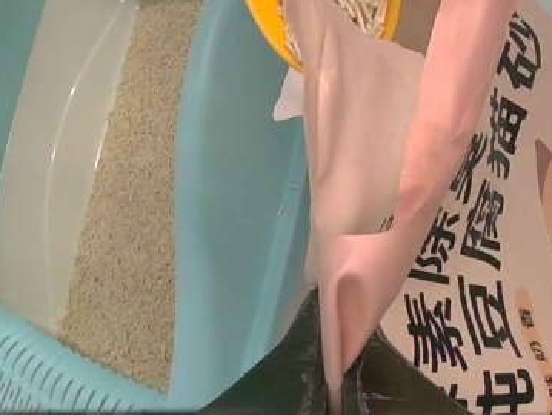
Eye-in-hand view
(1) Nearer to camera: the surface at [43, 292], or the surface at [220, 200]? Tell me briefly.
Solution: I'd say the surface at [220, 200].
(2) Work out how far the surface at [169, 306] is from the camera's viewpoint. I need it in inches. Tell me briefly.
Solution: The depth is 20.4 inches.
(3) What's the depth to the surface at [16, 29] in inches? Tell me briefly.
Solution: About 20.6 inches from the camera.
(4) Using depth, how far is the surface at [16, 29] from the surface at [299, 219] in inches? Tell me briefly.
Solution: Roughly 12.8 inches.
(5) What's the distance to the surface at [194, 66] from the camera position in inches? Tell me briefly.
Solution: I'd estimate 12.6 inches.
